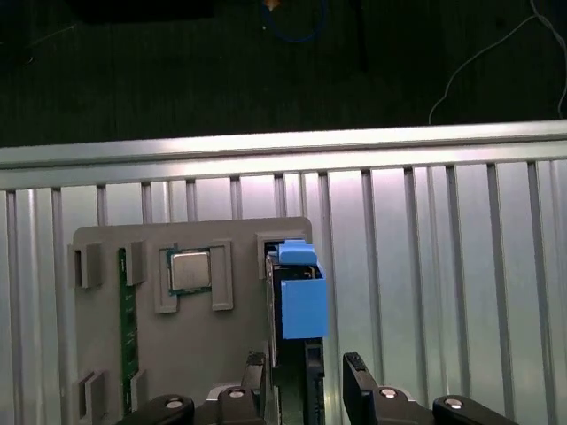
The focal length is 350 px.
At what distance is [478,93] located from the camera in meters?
1.174

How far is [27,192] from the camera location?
304 mm

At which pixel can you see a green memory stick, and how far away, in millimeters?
(129, 337), 286 millimeters

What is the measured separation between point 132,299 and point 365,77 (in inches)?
41.99

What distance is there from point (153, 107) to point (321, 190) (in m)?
0.951

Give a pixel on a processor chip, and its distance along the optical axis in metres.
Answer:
[188, 271], 0.293 metres

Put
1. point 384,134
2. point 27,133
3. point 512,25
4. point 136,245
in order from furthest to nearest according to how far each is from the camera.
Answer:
point 512,25, point 27,133, point 384,134, point 136,245

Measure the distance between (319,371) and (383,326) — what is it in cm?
17.5

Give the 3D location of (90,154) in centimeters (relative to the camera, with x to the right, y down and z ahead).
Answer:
(-17.0, -5.5, 30.6)

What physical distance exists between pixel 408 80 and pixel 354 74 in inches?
7.20

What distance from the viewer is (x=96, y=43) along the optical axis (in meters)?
1.099

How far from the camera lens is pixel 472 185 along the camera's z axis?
324 millimetres

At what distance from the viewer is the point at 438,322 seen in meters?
0.318

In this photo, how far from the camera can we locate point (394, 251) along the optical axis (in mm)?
319

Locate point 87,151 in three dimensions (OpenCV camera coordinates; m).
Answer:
(-0.173, -0.057, 0.306)

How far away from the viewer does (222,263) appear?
297 mm

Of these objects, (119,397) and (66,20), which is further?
(66,20)

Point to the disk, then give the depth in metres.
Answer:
(297,297), 0.156 metres

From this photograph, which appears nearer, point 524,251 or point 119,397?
point 119,397

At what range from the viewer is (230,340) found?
0.303 meters
